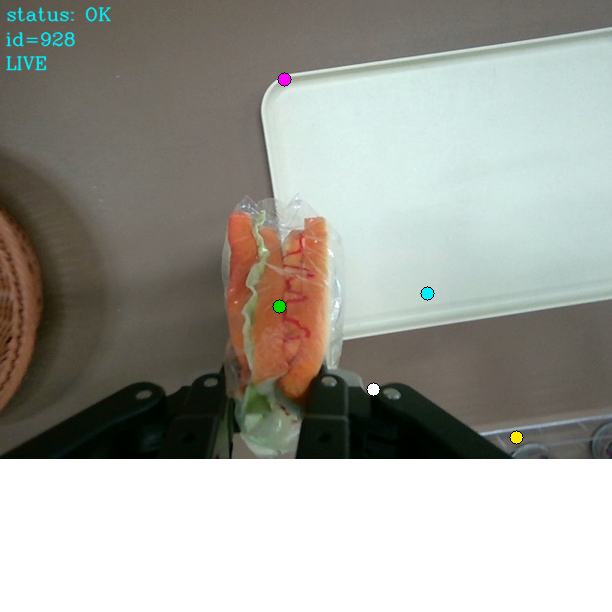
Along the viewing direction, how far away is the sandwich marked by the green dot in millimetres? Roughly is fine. about 137 millimeters
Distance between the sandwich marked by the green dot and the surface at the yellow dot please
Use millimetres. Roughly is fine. about 412 millimeters
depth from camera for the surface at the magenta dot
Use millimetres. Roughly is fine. about 357 millimeters
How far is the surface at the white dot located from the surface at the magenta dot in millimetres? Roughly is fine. about 332 millimeters
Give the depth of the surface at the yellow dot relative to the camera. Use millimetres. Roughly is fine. about 407 millimeters
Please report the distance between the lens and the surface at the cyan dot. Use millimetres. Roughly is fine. about 385 millimeters
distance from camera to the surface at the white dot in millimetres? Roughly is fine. about 398 millimeters
